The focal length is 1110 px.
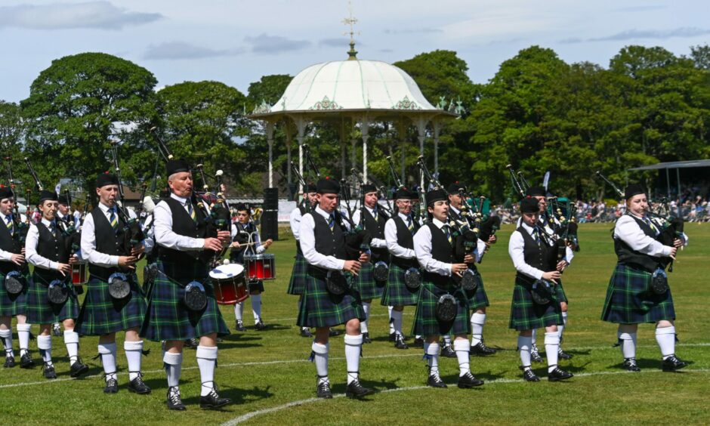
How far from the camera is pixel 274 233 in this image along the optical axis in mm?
40469

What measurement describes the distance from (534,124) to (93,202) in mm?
26637

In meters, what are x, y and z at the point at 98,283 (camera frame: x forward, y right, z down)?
(10.19, -2.36, 0.65)

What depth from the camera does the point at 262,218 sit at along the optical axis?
1490 inches

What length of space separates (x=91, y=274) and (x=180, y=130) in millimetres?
54090

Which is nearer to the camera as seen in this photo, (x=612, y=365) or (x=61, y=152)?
(x=612, y=365)

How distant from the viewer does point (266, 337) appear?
14664 mm

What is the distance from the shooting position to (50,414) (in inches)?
358

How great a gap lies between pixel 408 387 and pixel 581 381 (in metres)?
1.71

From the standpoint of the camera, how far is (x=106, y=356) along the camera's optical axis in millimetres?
10195

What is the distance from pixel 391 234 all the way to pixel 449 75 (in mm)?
62494

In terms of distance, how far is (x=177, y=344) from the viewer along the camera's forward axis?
9289mm

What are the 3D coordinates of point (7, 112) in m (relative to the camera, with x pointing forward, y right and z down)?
(64.94, -20.41, -5.87)

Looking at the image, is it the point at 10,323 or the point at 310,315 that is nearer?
the point at 310,315

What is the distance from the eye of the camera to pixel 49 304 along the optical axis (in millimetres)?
11422

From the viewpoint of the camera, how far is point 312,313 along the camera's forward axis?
969cm

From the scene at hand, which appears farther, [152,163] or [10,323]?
[152,163]

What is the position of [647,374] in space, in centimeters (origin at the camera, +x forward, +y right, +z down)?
(1089, 288, 159)

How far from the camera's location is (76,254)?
11961 mm

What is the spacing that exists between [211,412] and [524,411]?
102 inches

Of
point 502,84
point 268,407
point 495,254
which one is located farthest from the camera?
point 502,84

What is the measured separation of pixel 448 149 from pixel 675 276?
46.4 m

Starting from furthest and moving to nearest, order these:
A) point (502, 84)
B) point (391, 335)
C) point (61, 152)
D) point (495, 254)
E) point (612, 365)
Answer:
point (502, 84)
point (61, 152)
point (495, 254)
point (391, 335)
point (612, 365)
